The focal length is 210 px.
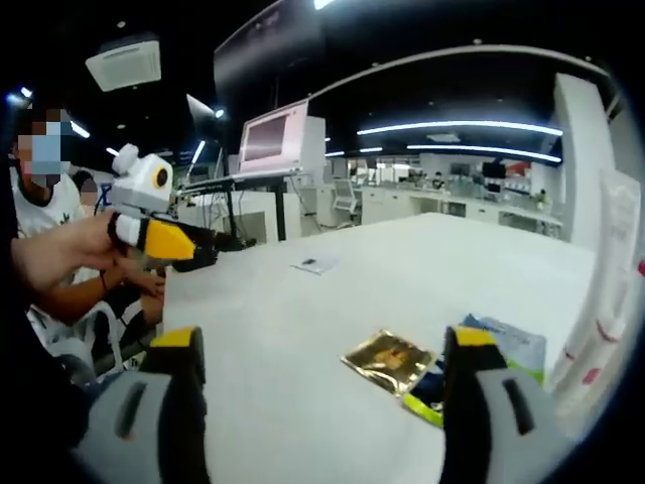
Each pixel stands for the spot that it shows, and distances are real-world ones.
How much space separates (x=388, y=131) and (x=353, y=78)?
2405 mm

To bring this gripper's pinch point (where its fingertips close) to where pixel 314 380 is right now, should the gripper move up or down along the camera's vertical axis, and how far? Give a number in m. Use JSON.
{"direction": "down", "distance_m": 0.062}

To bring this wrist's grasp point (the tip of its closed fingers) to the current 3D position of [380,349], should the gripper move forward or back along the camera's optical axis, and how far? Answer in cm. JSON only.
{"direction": "forward", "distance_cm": 5.1}

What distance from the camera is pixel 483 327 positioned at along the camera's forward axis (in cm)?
17.0

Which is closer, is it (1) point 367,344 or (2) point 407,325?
(1) point 367,344

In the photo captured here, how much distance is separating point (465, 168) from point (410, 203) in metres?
3.169

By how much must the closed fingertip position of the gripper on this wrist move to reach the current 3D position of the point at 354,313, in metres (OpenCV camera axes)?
(0.028, 0.034, 0.115)

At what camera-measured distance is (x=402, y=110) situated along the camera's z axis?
368.4 centimetres

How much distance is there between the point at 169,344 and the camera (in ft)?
0.234

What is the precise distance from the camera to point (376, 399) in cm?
12.4

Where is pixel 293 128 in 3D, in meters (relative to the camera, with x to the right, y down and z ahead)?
(-0.092, -0.362, 0.624)

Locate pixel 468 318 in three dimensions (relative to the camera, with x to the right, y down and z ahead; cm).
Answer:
(16.9, 9.1, 18.9)

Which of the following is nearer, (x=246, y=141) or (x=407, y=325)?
(x=407, y=325)

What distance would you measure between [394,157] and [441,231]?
16.498ft

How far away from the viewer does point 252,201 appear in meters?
1.897

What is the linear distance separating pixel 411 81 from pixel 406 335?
12.499ft

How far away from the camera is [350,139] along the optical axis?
17.149 feet

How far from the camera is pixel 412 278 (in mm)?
321

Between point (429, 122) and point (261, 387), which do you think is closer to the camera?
point (261, 387)

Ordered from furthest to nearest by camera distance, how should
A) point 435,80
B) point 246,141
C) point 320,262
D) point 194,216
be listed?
point 435,80, point 194,216, point 246,141, point 320,262

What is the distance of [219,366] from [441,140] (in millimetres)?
5853

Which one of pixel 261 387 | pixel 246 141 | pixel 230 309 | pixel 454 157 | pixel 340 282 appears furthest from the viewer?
pixel 454 157

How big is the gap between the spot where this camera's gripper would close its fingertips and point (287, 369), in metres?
0.078

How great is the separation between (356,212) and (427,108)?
2731 mm

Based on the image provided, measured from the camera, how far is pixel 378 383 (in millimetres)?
139

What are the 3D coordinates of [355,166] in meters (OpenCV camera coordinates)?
(0.829, -1.792, 5.003)

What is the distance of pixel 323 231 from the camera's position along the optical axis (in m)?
3.614
